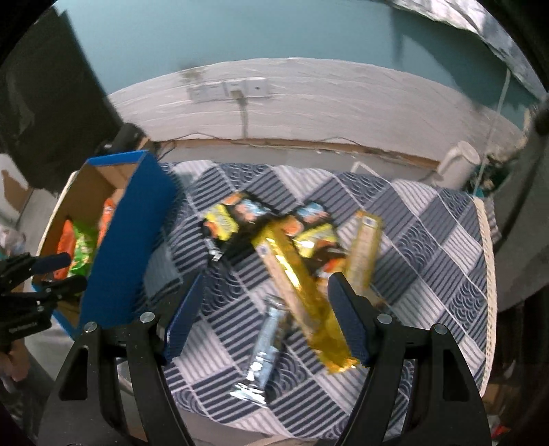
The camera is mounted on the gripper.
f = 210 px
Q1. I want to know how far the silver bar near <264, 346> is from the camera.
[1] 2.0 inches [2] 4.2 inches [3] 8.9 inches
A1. [3]

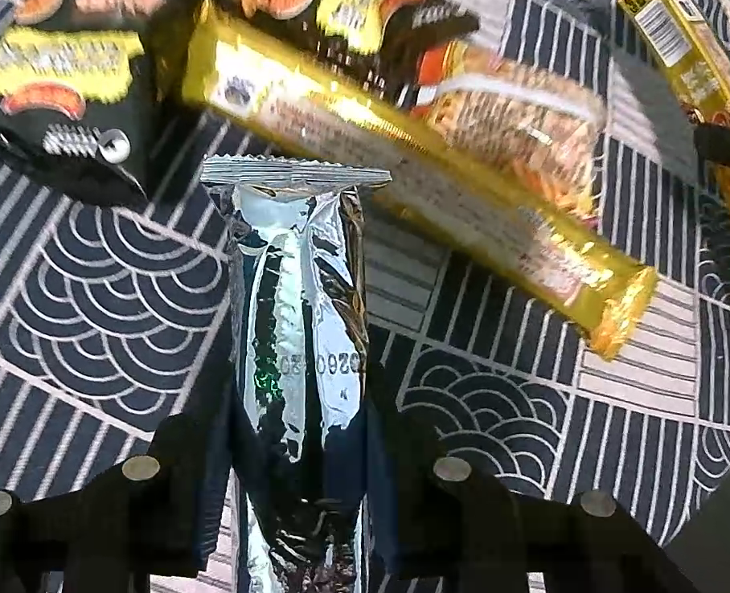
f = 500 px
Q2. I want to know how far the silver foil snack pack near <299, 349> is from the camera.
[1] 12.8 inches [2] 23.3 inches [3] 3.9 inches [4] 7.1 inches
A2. [3]

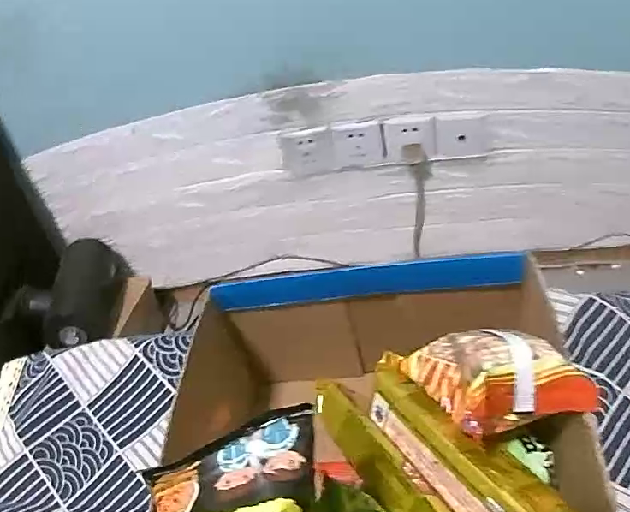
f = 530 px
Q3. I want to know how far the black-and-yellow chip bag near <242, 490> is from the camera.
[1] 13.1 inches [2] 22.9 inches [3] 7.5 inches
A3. [3]

